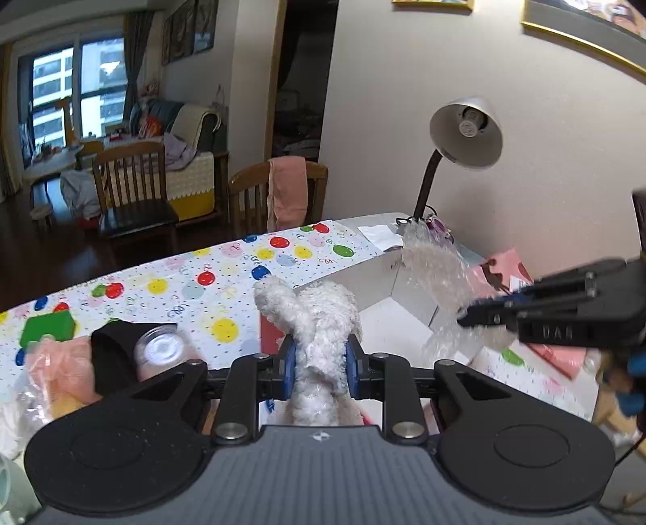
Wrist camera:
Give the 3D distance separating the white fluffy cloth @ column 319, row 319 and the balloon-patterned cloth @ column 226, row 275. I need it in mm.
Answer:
461 millimetres.
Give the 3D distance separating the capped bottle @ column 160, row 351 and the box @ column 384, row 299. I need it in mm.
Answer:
433 millimetres.
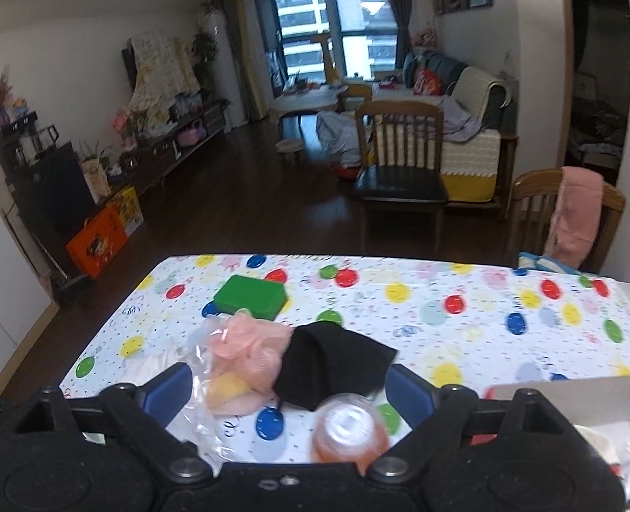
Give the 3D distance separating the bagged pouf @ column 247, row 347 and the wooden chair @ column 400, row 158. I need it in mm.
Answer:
1602 millimetres.
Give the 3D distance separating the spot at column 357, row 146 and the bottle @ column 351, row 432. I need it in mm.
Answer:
2385 millimetres.
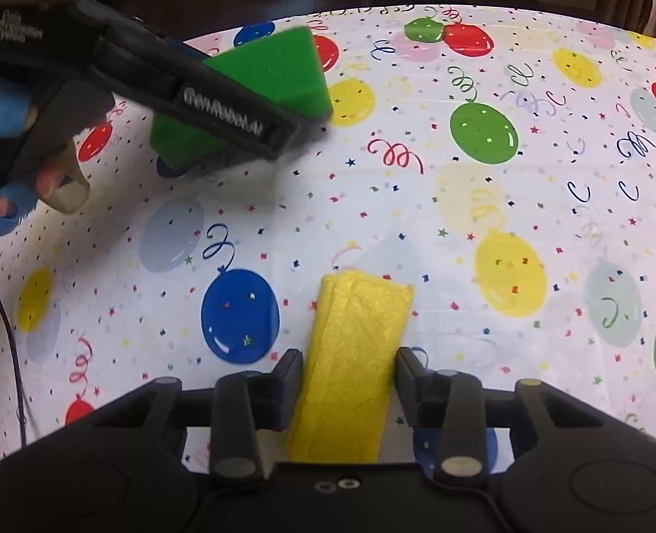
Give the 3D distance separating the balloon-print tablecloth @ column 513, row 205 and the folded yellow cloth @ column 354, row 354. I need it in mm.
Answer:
130 millimetres.
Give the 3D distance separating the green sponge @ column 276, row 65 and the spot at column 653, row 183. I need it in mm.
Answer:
253 millimetres.
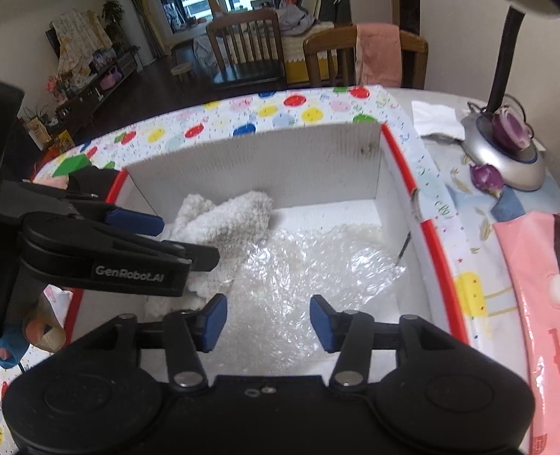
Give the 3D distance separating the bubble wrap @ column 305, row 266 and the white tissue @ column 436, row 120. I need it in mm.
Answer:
352 millimetres.
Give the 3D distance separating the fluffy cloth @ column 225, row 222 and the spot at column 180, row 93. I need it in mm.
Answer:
2731 millimetres.
